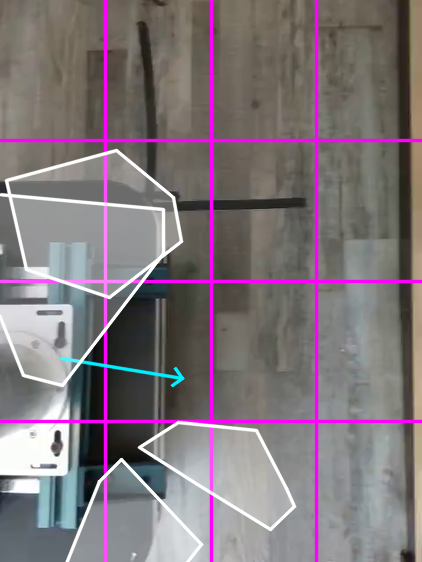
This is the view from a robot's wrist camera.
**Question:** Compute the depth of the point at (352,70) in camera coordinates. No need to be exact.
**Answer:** About 1027 millimeters.

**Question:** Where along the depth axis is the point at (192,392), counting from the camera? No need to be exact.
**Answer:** Depth: 972 millimeters.

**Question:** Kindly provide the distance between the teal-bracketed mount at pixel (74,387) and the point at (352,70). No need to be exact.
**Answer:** ~810 millimeters

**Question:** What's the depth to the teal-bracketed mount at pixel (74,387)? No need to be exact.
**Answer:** It's 592 millimeters away.

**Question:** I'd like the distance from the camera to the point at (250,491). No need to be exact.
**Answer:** It's 946 millimeters away.

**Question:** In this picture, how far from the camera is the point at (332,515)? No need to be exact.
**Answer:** About 931 millimeters from the camera.

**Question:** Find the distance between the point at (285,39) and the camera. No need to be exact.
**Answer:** The camera is 1044 millimeters from the point at (285,39).

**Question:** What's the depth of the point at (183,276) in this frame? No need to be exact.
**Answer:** The camera is 1001 millimeters from the point at (183,276).

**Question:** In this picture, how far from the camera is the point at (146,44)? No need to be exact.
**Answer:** Roughly 1058 millimeters.

